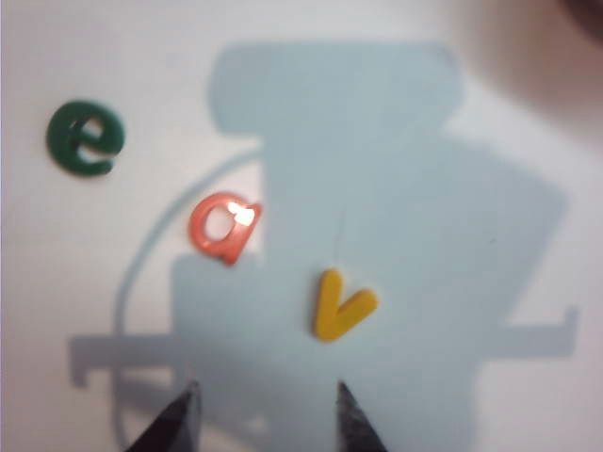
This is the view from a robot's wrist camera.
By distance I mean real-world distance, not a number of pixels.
As the crow flies, the spot at (465, 71) to the spot at (325, 386) is 12.5 cm.
A string stretched from the spot at (108, 73) to the spot at (257, 179) would measure 6.0 cm.
The depth of the spot at (142, 381) is 16.1 cm.
